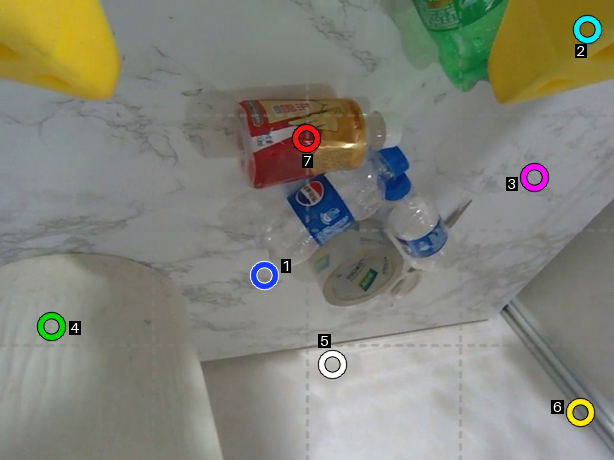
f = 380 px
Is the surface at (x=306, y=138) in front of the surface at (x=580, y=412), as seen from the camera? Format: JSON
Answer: {"estimate": true}
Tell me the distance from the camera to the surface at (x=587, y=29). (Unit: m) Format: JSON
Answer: {"estimate_m": 0.064}
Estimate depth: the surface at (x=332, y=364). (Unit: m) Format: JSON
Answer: {"estimate_m": 0.614}
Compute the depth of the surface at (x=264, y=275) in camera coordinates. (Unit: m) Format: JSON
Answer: {"estimate_m": 0.447}
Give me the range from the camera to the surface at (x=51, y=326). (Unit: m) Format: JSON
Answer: {"estimate_m": 0.273}
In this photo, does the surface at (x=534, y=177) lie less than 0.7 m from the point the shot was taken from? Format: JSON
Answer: {"estimate": true}
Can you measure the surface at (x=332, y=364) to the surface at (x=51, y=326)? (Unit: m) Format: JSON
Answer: {"estimate_m": 0.437}
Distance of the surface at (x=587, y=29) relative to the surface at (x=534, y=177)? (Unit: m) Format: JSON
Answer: {"estimate_m": 0.504}
